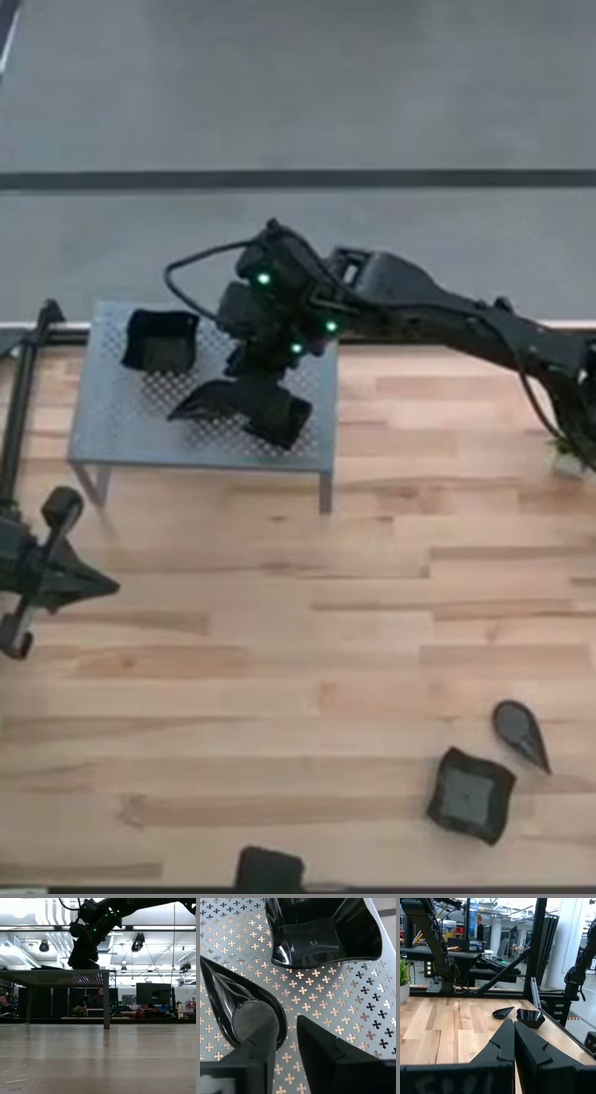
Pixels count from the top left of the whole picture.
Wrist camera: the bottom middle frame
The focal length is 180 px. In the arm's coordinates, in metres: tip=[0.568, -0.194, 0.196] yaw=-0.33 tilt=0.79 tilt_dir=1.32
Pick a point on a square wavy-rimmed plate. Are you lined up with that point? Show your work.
Square wavy-rimmed plate: pixel (326, 930)
Spot straight below the gripper: (289, 1033)
Offset right in the image ≈ 0.040 m
Offset up in the image ≈ 0.103 m
Image right, in the arm's axes = (cos(yaw), sin(yaw)) = (cos(-0.33), sin(-0.33)) = (0.946, -0.324)
Image up, in the arm's axes = (-sin(yaw), cos(yaw)) = (0.324, 0.946)
Move = offset right · image right + offset up · image up = 0.040 · (0.946, -0.324) + 0.103 · (0.324, 0.946) = (0.071, 0.084) m
Target = tip + move = (0.568, -0.194) + (0.071, 0.084) = (0.639, -0.110) m
Length of the move = √(0.071² + 0.084²) = 0.110 m
Lined up (within 0.02 m)? 0.110 ≥ 0.02, so no
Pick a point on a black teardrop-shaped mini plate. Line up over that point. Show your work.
Black teardrop-shaped mini plate: pixel (228, 996)
Spot straight below the gripper: (289, 1033)
Offset right in the image ≈ -0.047 m
Offset up in the image ≈ 0.028 m
Image right, in the arm's axes = (cos(yaw), sin(yaw)) = (cos(-0.33), sin(-0.33)) = (0.946, -0.324)
Image up, in the arm's axes = (-sin(yaw), cos(yaw)) = (0.324, 0.946)
Move = offset right · image right + offset up · image up = -0.047 · (0.946, -0.324) + 0.028 · (0.324, 0.946) = (-0.035, 0.042) m
Target = tip + move = (0.568, -0.194) + (-0.035, 0.042) = (0.533, -0.152) m
Length of the move = √((-0.035)² + 0.042²) = 0.055 m
Lined up already (within 0.02 m)? 0.055 ≥ 0.02, so no
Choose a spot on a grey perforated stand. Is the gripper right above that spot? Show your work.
Grey perforated stand: pixel (355, 1007)
Spot straight below the gripper: (289, 1033)
Offset right in the image ≈ 0.058 m
Offset up in the image ≈ 0.026 m
Image right, in the arm's axes = (cos(yaw), sin(yaw)) = (cos(-0.33), sin(-0.33)) = (0.946, -0.324)
Image up, in the arm's axes = (-sin(yaw), cos(yaw)) = (0.324, 0.946)
Move = offset right · image right + offset up · image up = 0.058 · (0.946, -0.324) + 0.026 · (0.324, 0.946) = (0.063, 0.006) m
Target = tip + move = (0.568, -0.194) + (0.063, 0.006) = (0.631, -0.188) m
Length of the move = √(0.063² + 0.006²) = 0.063 m
Lined up (within 0.02 m)? 0.063 ≥ 0.02, so no
